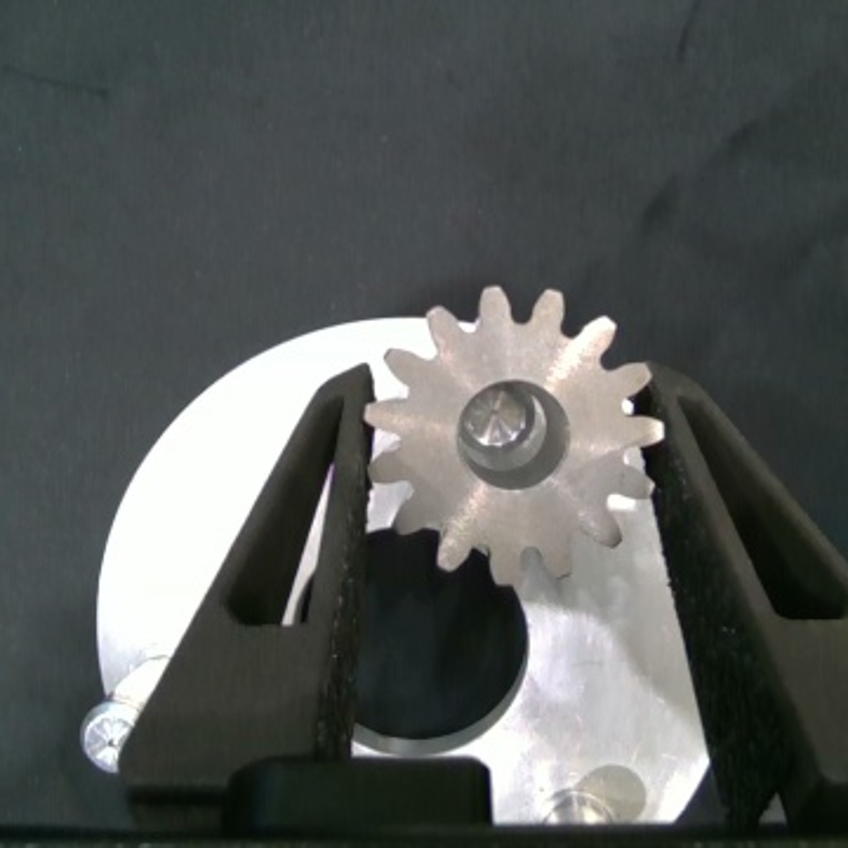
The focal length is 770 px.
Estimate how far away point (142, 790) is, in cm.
6.4
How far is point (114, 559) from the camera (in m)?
0.17
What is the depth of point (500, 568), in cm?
10.5
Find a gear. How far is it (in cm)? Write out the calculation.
Location: (512, 425)
Edge pixels: (493, 287), (531, 553)
Apparent size = √((531 − 493)² + (553 − 287)²) = 269 px
Actual size ≈ 3.7 cm
Depth = focal length × actual size ÷ apparent size = 770 × 3.7 ÷ 269 = 10.6 cm
